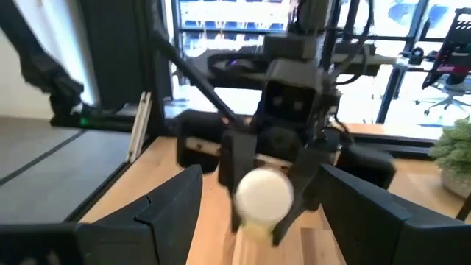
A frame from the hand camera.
* **breadth of the white cap:** 2.7 cm
